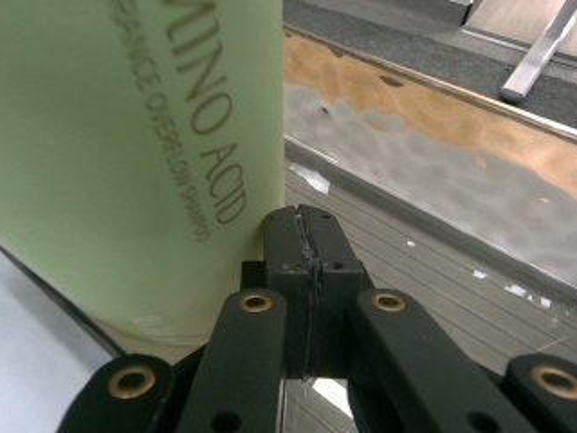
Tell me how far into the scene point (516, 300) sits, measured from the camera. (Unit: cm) Its depth is about 19.1 centimetres.
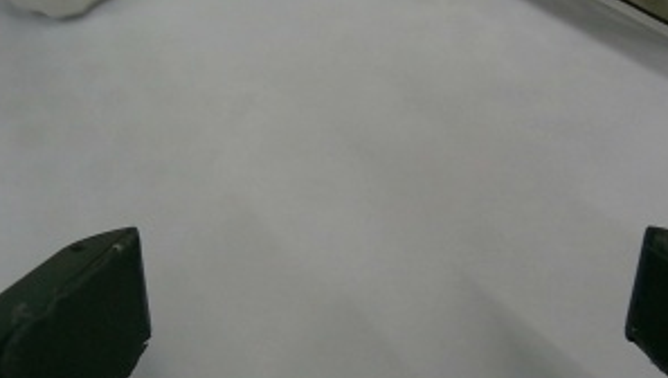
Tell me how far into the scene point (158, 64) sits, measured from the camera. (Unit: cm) Its depth is about 18.3 centimetres.
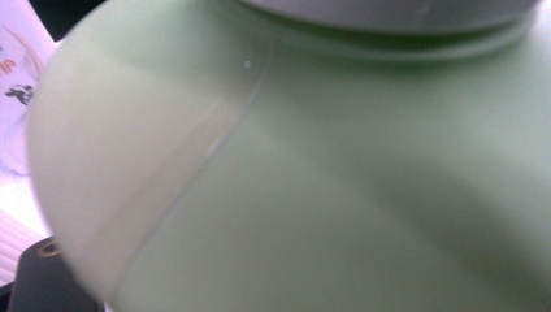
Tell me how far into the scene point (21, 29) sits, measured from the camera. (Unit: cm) Its depth is about 20.2 centimetres.
